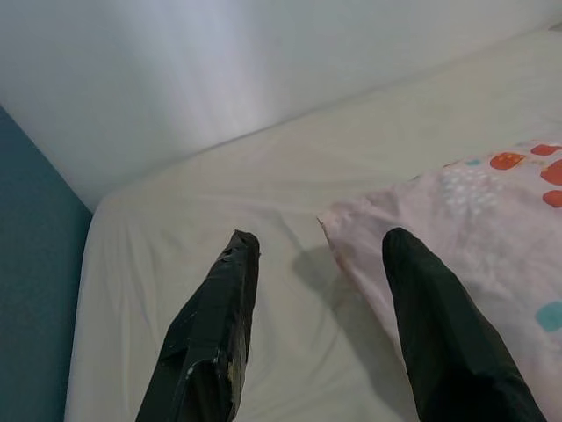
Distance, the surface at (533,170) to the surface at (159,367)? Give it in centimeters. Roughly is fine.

Roughly 39 centimeters

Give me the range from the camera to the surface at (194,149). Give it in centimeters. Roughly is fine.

Roughly 83 centimeters

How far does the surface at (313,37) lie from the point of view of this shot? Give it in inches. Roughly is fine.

Roughly 31 inches

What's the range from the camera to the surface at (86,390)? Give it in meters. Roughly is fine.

Roughly 0.46 meters

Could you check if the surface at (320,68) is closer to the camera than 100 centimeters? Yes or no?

Yes

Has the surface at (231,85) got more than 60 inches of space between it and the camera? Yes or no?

No

